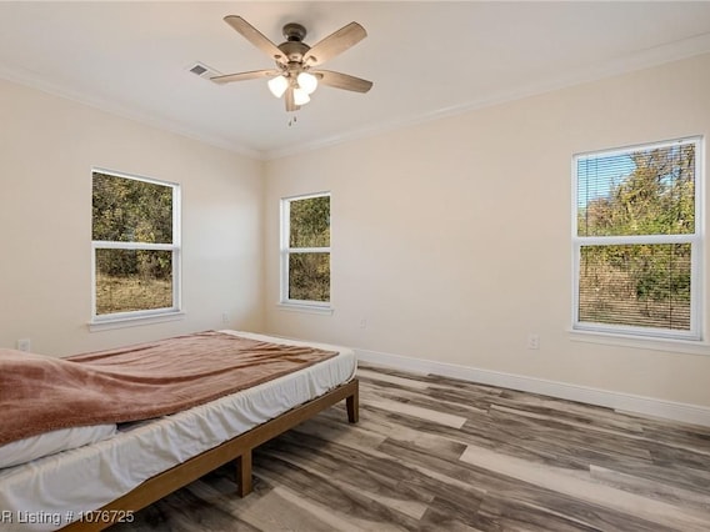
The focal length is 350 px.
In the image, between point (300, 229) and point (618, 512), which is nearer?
point (618, 512)

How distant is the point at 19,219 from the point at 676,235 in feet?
16.9

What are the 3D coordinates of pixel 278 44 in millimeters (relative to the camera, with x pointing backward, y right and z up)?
(-2549, -561, 1610)

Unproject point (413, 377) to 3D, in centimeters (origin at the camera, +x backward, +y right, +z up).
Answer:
(-363, 58, -113)

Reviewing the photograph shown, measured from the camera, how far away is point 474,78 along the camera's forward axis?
306cm

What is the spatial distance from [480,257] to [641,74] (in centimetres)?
183

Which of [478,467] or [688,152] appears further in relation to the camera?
[688,152]

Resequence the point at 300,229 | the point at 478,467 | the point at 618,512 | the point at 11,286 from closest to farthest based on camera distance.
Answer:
the point at 618,512
the point at 478,467
the point at 11,286
the point at 300,229

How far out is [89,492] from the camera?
4.07ft

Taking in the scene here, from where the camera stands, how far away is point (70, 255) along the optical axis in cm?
308

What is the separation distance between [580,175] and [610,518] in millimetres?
2518

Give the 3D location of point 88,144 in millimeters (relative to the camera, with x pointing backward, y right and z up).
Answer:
(-3179, -2475, 1130)

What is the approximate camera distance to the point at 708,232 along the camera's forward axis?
2.62 metres

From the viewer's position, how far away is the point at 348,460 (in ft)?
6.97

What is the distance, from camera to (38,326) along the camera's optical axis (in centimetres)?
287

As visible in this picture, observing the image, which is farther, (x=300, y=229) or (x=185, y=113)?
(x=300, y=229)

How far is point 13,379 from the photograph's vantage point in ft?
4.25

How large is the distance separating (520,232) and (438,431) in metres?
1.91

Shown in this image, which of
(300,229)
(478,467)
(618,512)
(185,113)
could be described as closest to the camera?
(618,512)

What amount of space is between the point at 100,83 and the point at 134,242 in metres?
1.49

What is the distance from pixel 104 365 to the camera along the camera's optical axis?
209cm

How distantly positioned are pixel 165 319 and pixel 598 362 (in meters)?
4.17

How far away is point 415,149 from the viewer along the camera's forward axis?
12.7 feet
